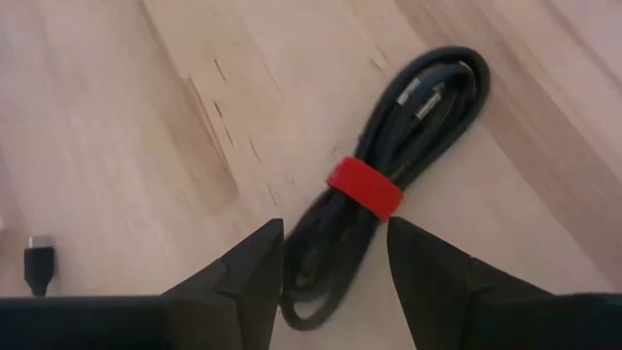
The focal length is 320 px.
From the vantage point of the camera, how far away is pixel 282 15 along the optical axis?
0.16 meters

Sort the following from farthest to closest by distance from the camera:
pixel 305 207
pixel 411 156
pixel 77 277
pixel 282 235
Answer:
pixel 77 277
pixel 305 207
pixel 411 156
pixel 282 235

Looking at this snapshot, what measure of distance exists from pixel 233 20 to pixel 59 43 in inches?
4.65

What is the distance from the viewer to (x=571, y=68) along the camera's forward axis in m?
0.13

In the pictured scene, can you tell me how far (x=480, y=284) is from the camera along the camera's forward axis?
2.46 inches

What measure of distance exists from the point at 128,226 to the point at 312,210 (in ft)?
0.34

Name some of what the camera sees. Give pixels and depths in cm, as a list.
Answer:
- black USB plug [40, 262]: 16.5 cm
- banded coil [390, 210]: 11.8 cm

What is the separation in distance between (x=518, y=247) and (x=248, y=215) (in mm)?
116

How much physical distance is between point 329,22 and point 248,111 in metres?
0.06

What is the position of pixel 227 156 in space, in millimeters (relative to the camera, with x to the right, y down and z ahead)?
(-41, -10, 158)

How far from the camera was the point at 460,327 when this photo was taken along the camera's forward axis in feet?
0.21

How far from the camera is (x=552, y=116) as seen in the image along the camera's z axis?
128mm

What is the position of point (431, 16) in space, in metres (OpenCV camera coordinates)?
(0.057, -0.075, 0.145)

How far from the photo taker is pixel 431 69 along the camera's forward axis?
12.7cm

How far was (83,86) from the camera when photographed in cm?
18.6

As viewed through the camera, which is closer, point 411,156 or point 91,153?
point 411,156

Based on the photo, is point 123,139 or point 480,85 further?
point 123,139

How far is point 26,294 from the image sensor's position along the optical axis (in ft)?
0.57
